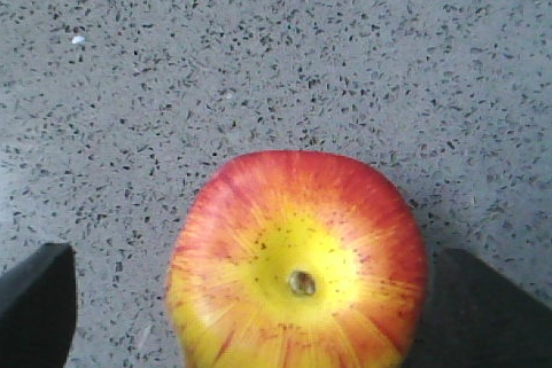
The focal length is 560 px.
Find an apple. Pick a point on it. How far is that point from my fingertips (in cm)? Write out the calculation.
Where the fingertips would meet: pixel (258, 287), depth ≈ 12.0 cm
Apple: pixel (311, 330), depth ≈ 12.2 cm
Ahead = object depth - fingertip depth = 12.2 - 12.0 = 0.2 cm
Right of the fingertips ≈ 1.2 cm
Down from the fingertips ≈ 1.0 cm
Total distance = √(ahead² + right² + down²) = √(0.2² + 1.2² + 1.0²) = 1.6 cm
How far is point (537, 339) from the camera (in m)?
0.074
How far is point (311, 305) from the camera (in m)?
0.125
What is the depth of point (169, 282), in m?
0.137
